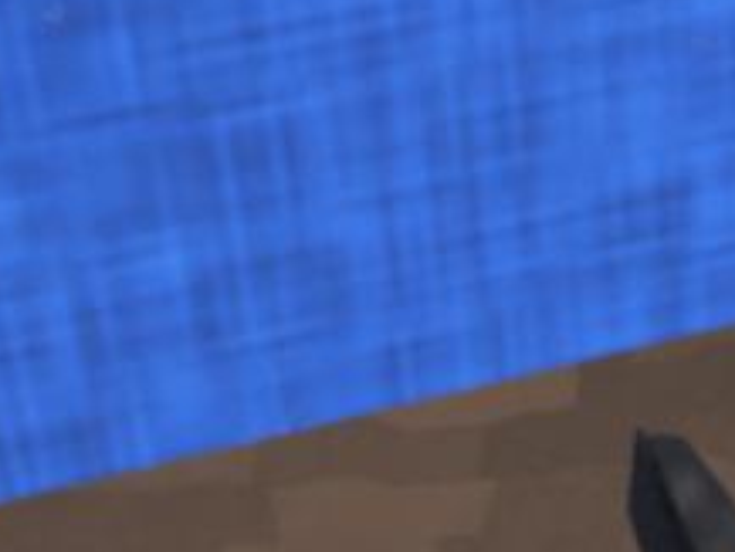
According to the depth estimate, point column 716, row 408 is 1.19m from the camera.
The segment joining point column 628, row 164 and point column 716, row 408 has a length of 0.89m.
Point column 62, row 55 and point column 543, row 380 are 0.88m apart.
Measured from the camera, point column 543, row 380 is 1.13m away.
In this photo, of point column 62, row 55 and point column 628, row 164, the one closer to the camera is point column 62, row 55.
